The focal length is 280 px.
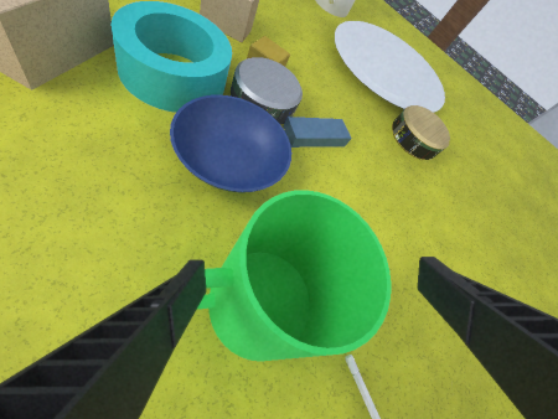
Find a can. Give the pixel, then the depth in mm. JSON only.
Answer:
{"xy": [267, 87], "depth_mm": 327}

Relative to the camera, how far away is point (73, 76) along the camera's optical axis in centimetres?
28.7

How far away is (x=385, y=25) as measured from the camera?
623 millimetres

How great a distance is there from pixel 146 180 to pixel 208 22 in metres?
0.20

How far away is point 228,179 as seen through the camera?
28.8cm

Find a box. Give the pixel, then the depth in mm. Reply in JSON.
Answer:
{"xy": [37, 20], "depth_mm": 234}

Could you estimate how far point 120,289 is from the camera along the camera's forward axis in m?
0.22

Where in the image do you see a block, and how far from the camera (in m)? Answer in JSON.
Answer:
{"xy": [316, 132], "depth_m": 0.349}

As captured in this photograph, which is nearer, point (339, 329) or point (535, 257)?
point (339, 329)

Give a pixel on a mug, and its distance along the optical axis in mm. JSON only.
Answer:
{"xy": [300, 282], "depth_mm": 263}

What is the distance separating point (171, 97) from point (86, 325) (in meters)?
0.21

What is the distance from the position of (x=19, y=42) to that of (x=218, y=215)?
0.21 meters

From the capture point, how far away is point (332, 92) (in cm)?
43.0

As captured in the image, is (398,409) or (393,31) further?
(393,31)

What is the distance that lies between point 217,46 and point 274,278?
0.833ft

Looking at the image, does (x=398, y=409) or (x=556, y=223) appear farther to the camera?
(x=556, y=223)

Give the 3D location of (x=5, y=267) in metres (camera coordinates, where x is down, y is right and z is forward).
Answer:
(0.039, -0.185, 0.199)

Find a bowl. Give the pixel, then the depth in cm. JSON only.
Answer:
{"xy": [231, 143], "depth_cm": 31.1}

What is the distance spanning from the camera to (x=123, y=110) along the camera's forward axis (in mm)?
288

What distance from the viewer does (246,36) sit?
41.4 cm

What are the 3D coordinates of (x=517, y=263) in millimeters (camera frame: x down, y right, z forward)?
(76, 338, 394)

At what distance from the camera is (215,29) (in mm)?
323
